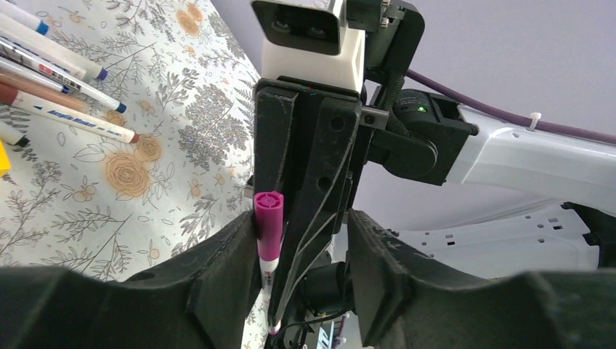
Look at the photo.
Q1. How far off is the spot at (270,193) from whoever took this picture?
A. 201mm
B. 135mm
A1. B. 135mm

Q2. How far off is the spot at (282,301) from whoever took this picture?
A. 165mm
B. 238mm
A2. A. 165mm

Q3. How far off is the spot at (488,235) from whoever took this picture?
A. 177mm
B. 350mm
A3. B. 350mm

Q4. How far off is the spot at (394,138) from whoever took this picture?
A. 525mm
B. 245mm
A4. B. 245mm

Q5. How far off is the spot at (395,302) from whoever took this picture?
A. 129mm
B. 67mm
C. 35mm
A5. B. 67mm

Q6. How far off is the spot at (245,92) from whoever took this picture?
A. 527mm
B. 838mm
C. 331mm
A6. A. 527mm

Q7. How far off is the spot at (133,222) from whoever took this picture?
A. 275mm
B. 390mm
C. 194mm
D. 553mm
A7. A. 275mm

